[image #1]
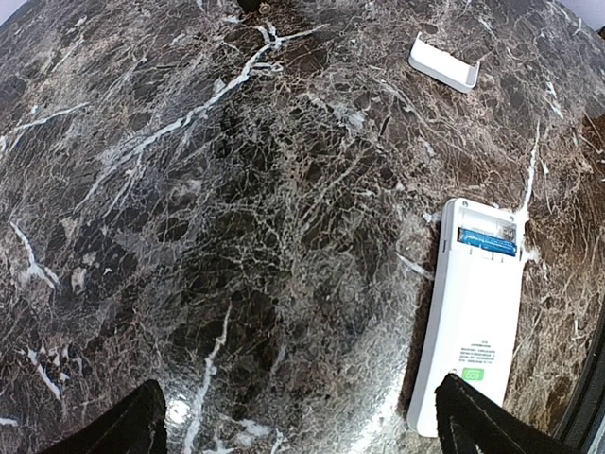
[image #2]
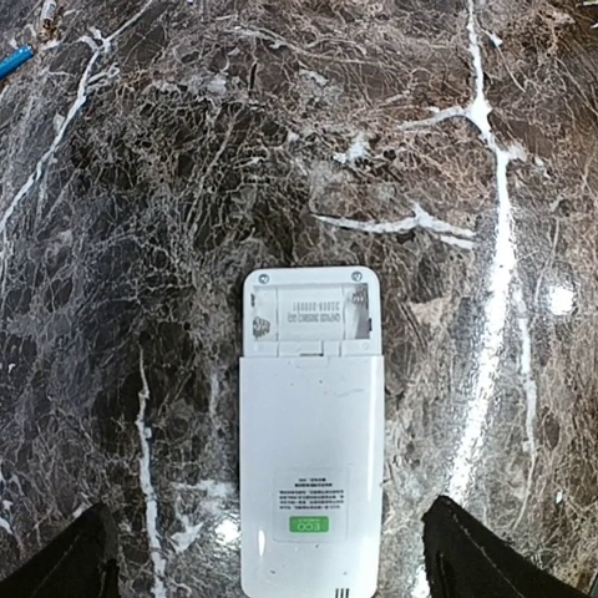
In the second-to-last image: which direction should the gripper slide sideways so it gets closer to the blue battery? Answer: Right
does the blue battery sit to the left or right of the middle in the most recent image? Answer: Left
